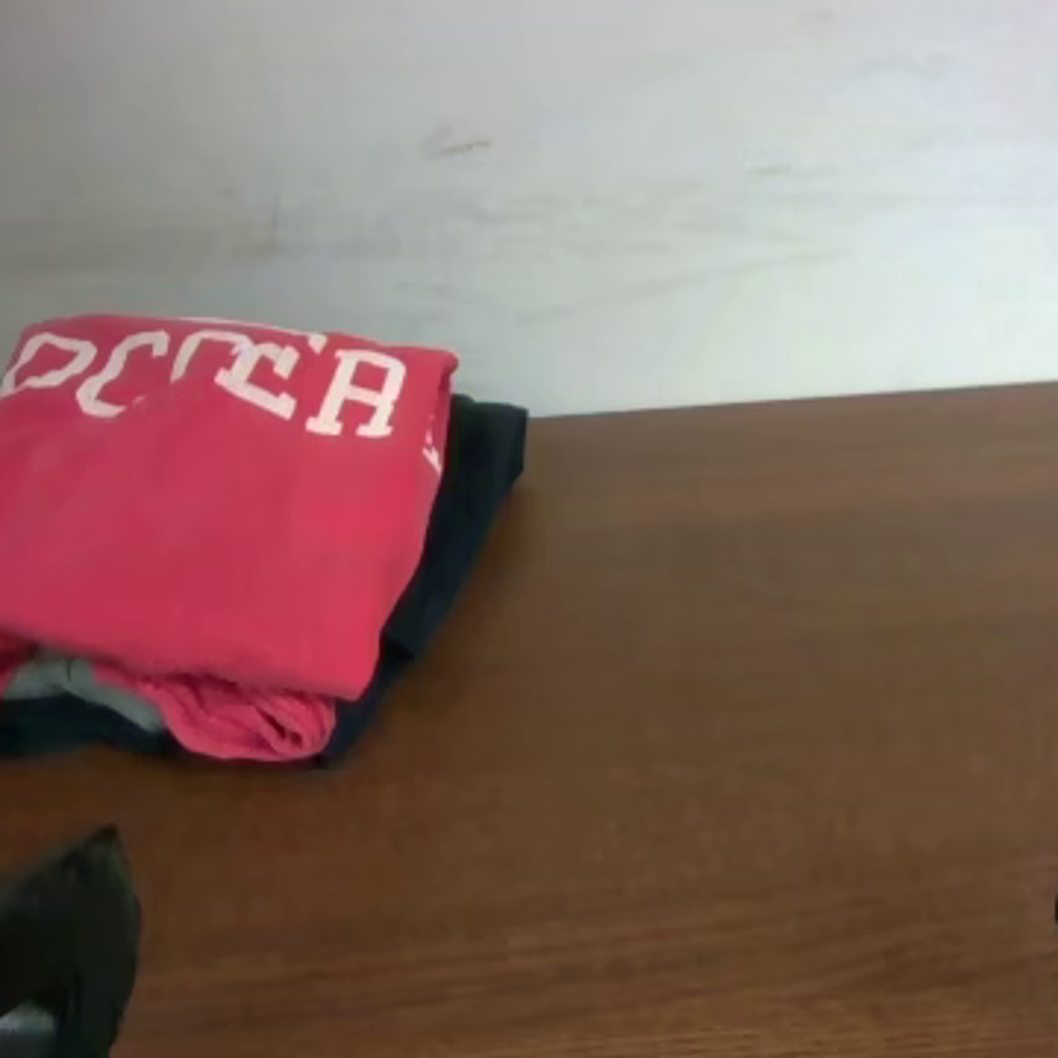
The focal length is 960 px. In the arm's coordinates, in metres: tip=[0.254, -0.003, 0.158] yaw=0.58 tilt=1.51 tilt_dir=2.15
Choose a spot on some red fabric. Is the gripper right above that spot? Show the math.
Red fabric: pixel (154, 524)
Going straight down, the gripper lands: below the image
Error right in the image ~ -0.166 m
Error up in the image ~ 0.233 m
Image right, in the arm's axes = (cos(yaw), sin(yaw)) = (cos(0.58), sin(0.58)) = (0.836, 0.548)
Image up, in the arm's axes = (-sin(yaw), cos(yaw)) = (-0.548, 0.836)
Move = error right * image right + error up * image up = -0.166 * (0.836, 0.548) + 0.233 * (-0.548, 0.836) = (-0.266, 0.104) m
Goal = tip + move = (0.254, -0.003) + (-0.266, 0.104) = (-0.012, 0.101) m
Distance to move = sqrt((-0.266)**2 + 0.104**2) = 0.286 m
Lined up (within 0.02 m)? 0.286 >= 0.02, so no
